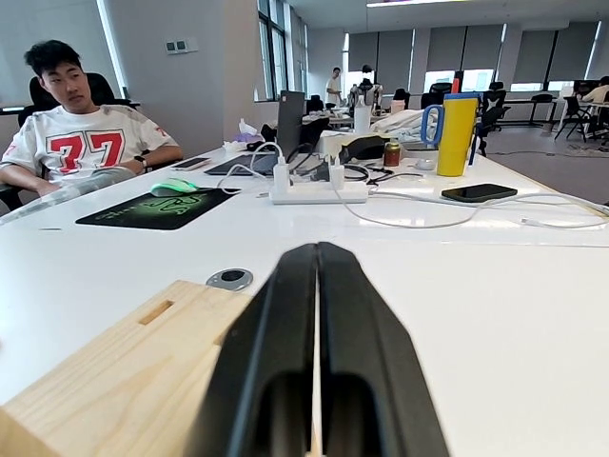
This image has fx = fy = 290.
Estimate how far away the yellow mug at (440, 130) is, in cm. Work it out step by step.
Real size ≈ 12.3 cm
Edge pixels: (422, 127), (471, 136)
Apparent size = √((471 − 422)² + (136 − 127)²) = 50 px
Depth = focal length × real size / apparent size = 290 × 12.3 / 50 = 71.3 cm
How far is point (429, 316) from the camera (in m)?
0.287
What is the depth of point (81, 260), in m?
0.433
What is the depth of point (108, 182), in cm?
97.0
